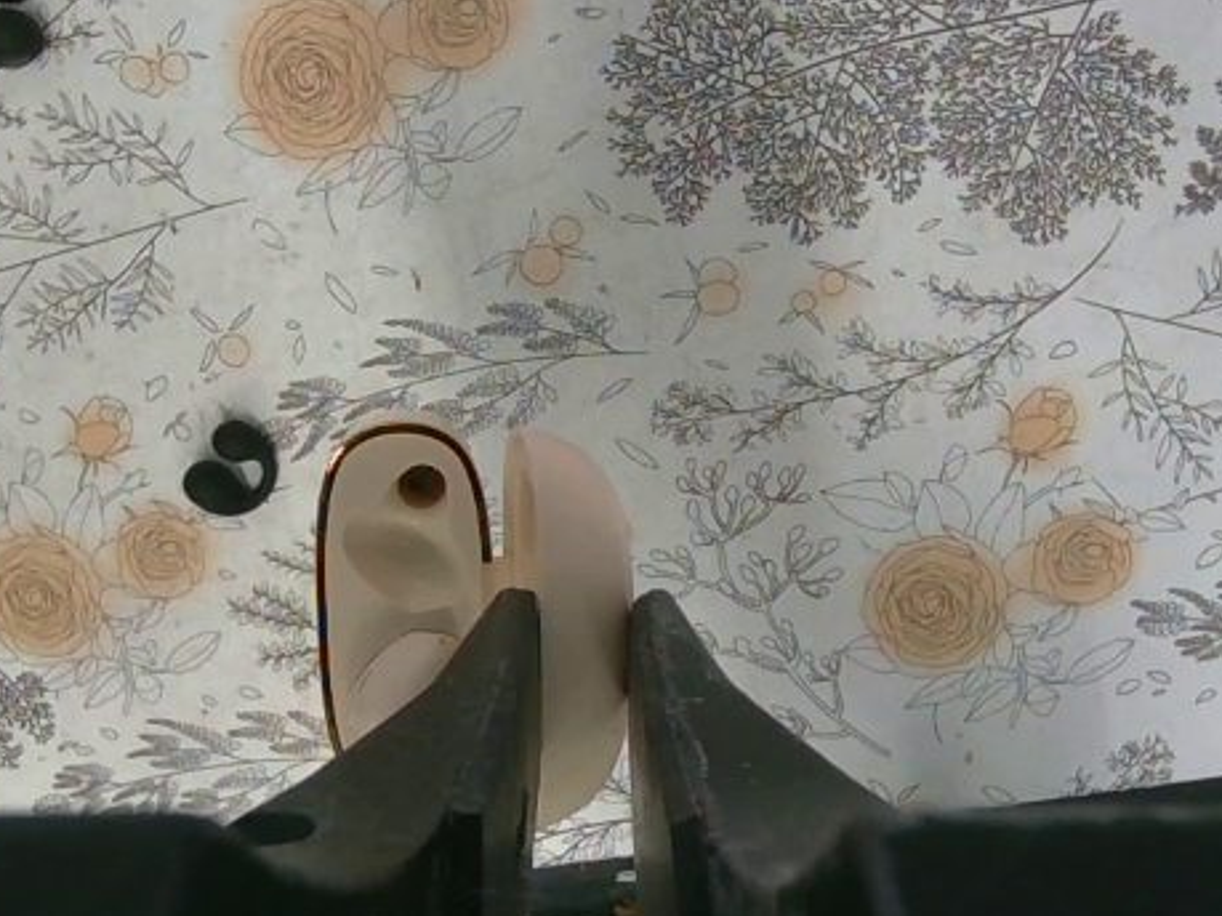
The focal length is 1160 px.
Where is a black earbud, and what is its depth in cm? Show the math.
Pixel: (216, 488)
Edges: (209, 510), (264, 432)
Span in pixels = sqrt((264 - 209)^2 + (510 - 432)^2) = 95 px
True span ≈ 2.7 cm
Depth = focal length * true span / span in pixels = 1160 * 2.7 / 95 = 33.0 cm
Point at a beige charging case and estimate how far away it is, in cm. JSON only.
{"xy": [411, 576], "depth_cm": 15.5}
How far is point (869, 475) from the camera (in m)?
0.314
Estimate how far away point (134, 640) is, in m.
0.341
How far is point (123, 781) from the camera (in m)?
0.352
